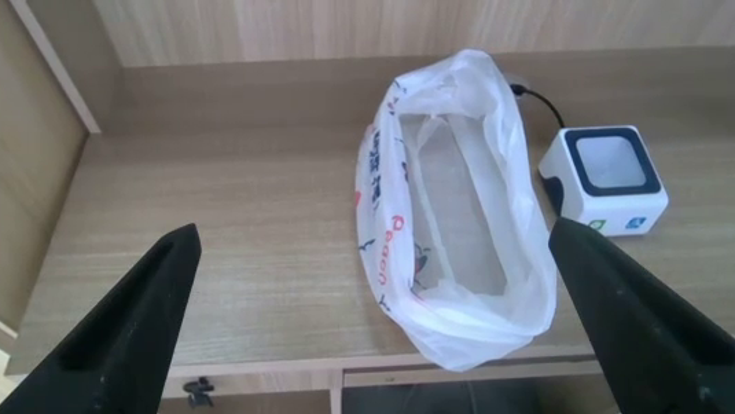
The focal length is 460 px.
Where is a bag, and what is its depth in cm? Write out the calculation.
Location: (458, 260)
Edges: (358, 235), (533, 193)
Size in the image = sqrt((533 - 358)^2 + (235 - 193)^2) = 180 px
Actual size ≈ 17.7 cm
Depth = focal length * actual size / size in the image = 460 * 17.7 / 180 = 45.2 cm
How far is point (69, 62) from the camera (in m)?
0.535
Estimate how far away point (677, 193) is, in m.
0.548
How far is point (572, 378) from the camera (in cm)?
95.1
